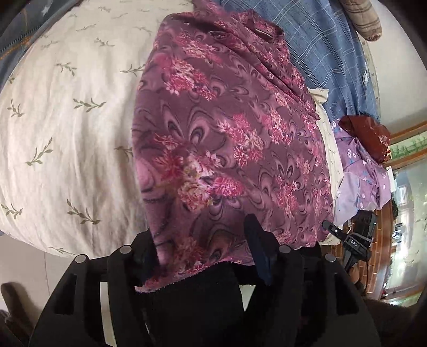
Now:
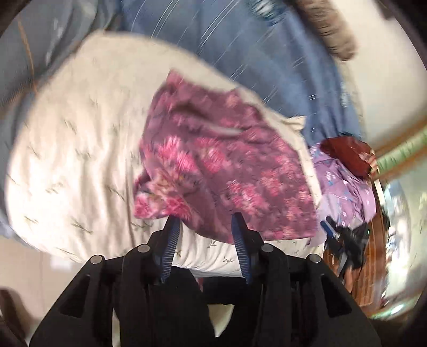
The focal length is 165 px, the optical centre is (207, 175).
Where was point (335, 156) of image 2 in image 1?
[354, 135]
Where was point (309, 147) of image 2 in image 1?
[330, 122]
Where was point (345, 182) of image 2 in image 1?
[364, 162]
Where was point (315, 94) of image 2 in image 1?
[338, 68]
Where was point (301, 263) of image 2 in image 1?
on the gripper
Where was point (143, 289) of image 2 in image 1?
on the gripper
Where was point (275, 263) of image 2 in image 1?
on the gripper
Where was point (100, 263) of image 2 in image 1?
on the gripper
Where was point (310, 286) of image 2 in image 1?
on the gripper
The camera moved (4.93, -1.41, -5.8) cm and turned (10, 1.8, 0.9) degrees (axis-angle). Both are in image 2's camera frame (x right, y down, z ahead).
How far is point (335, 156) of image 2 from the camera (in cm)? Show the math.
Match in image 1: (354, 135)
Lens distortion: too large to triangulate
Depth by eye ≈ 66.7 cm
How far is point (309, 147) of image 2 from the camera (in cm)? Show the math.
Match in image 1: (330, 122)
Lens distortion: too large to triangulate
Depth by eye ≈ 73.2 cm
